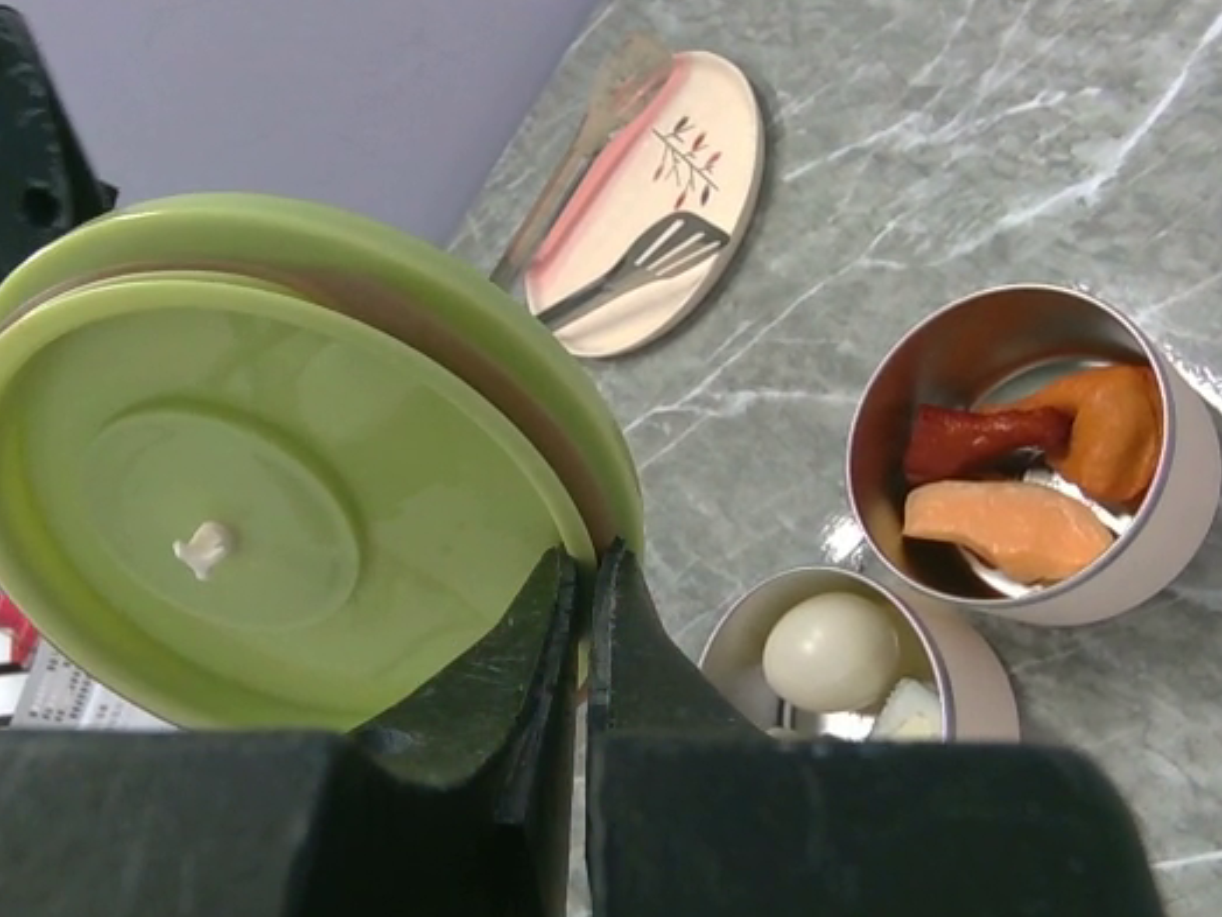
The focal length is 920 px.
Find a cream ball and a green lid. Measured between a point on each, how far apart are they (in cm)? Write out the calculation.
Cream ball: pixel (831, 652), depth: about 36.3 cm
Green lid: pixel (241, 500), depth: about 14.7 cm
Offset in the image plane: about 16.0 cm
Depth offset = 36.3 - 14.7 = 21.6 cm
Straight-line distance = sqrt(offset in the image plane^2 + depth offset^2) = sqrt(16.0^2 + 21.6^2) = 26.9 cm
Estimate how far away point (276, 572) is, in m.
0.157
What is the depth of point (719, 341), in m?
0.521
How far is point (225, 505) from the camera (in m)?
0.149
